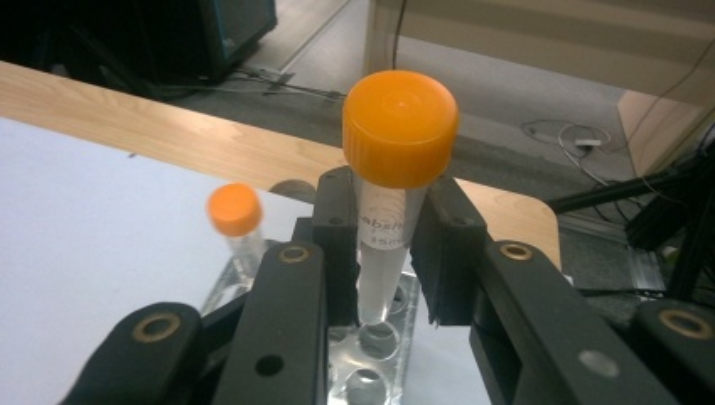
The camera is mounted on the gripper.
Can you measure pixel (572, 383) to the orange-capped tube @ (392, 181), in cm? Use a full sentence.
The distance from pixel (572, 383) to the orange-capped tube @ (392, 181) is 3.7 centimetres.
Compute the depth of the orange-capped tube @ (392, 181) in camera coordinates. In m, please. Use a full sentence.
Looking through the camera, the orange-capped tube @ (392, 181) is about 0.062 metres away.
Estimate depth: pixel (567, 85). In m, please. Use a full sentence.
From where the picture was taken, pixel (567, 85) is about 1.927 metres away.
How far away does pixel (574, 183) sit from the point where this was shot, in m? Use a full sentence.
The estimated depth of pixel (574, 183) from the camera is 1.417 metres.
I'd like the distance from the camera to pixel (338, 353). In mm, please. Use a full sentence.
The distance from the camera to pixel (338, 353) is 168 millimetres.
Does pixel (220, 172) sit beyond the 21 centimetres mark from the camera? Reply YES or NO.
YES.
